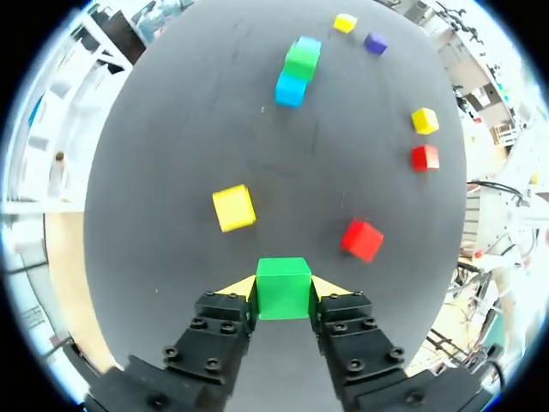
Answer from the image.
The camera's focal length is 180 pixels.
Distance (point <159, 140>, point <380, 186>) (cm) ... 27.9
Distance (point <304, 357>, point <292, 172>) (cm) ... 24.9
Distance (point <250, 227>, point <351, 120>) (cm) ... 17.5
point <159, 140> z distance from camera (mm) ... 175
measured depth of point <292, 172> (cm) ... 18.8
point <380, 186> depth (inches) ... 7.7
